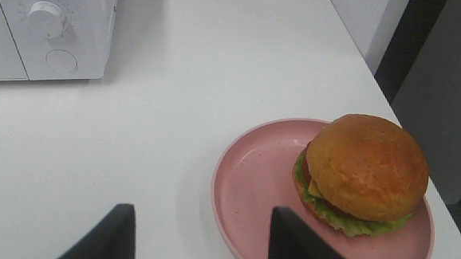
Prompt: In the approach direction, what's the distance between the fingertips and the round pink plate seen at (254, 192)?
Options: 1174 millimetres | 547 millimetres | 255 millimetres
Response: 255 millimetres

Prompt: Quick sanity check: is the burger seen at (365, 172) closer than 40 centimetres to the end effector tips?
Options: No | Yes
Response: Yes

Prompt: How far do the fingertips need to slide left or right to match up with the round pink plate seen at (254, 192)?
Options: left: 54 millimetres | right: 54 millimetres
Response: right: 54 millimetres

